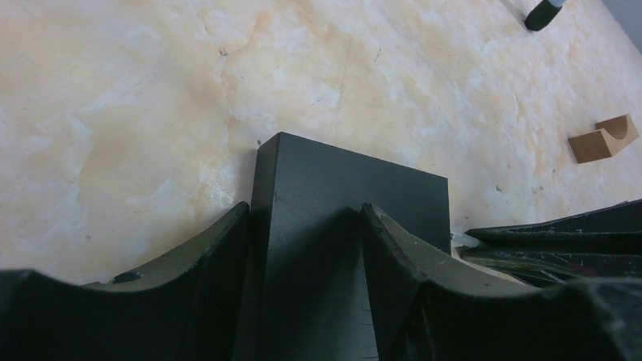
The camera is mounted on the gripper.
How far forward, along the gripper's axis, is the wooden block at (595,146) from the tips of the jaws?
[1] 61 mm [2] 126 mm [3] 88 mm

[2]

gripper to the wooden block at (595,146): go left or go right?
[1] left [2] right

[2]

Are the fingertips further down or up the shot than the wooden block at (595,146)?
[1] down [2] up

[1]

